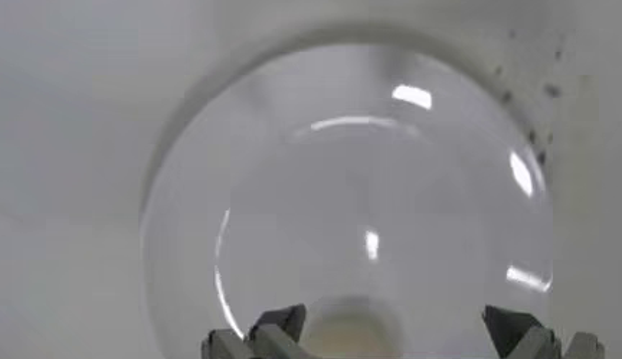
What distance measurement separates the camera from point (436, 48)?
36.7 cm

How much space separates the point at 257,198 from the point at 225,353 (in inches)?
8.08

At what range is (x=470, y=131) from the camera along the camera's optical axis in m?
0.355

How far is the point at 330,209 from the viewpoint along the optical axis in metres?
0.367

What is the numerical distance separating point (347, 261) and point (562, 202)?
195 millimetres

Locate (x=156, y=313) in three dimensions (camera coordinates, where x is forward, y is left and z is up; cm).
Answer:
(34.9, 10.9, -9.6)

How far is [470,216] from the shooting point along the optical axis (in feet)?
1.220

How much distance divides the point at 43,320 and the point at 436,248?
0.301 m

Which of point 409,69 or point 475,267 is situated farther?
point 475,267

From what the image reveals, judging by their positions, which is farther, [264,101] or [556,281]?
[556,281]

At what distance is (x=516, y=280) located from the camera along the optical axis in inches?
14.87

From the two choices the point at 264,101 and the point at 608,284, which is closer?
the point at 264,101

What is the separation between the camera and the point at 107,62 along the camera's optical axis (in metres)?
0.355

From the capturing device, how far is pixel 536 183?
0.356 m

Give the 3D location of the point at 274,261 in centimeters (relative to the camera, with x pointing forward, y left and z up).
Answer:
(36.8, 2.7, -6.3)

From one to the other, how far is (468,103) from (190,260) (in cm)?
23.7

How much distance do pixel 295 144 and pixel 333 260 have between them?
0.309 ft

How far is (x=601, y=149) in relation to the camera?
0.382 m

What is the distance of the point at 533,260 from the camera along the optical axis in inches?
14.67

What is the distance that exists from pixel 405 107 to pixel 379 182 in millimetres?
61

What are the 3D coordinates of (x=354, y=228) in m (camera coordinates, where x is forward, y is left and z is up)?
(0.369, -0.035, -0.039)
